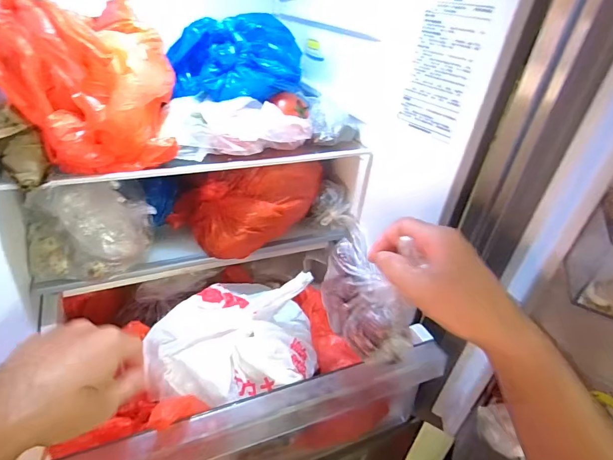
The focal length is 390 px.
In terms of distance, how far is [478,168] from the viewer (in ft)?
1.514

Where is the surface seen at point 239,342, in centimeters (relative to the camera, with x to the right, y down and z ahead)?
(-7.6, 12.5, 42.6)

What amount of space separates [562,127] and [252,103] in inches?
11.97

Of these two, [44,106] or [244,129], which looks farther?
[244,129]

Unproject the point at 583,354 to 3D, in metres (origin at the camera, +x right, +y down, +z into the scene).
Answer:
(0.311, 0.141, 0.470)

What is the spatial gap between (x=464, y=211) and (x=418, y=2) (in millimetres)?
241

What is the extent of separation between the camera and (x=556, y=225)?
36.6 centimetres

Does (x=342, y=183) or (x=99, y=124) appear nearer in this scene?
(x=99, y=124)

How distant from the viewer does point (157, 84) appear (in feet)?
1.285

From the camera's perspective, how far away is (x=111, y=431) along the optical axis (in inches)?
13.11

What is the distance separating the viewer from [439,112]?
446 millimetres

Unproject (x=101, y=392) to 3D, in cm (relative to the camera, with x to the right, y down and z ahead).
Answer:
(-15.1, 12.0, 26.9)

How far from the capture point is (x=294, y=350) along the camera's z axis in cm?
45.8

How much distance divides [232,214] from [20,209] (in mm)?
253

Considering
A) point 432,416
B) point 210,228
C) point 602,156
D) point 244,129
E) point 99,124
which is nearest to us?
point 602,156

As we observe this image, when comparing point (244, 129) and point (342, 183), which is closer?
point (244, 129)

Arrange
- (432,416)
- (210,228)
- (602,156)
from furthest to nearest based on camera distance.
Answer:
(432,416), (210,228), (602,156)

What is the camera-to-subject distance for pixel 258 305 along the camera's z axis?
0.473 meters

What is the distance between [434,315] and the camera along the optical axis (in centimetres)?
31.2

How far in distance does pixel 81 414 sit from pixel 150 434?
92mm

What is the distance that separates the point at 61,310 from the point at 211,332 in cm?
23.5

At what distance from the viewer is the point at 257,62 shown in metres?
0.460

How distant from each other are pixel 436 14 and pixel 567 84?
156mm
